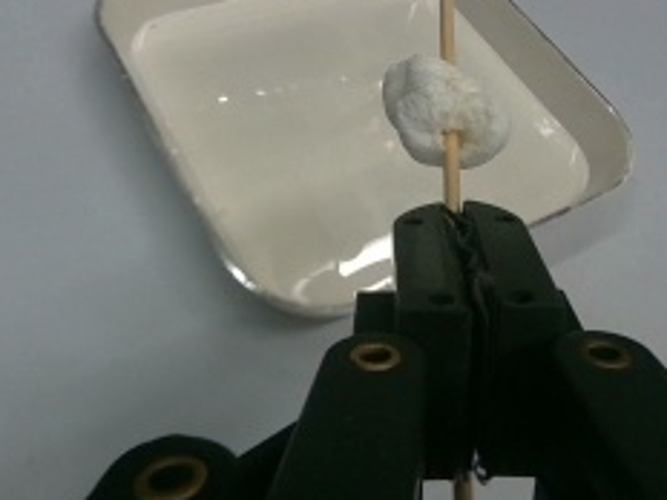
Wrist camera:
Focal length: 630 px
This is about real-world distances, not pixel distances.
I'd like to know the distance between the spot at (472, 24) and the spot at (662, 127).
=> 9.0 centimetres
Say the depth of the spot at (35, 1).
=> 23.5 centimetres
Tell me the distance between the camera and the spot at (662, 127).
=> 24.4 centimetres
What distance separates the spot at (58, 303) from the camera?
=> 17.5 centimetres
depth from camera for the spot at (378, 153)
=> 21.5 centimetres
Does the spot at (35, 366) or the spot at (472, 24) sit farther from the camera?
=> the spot at (472, 24)
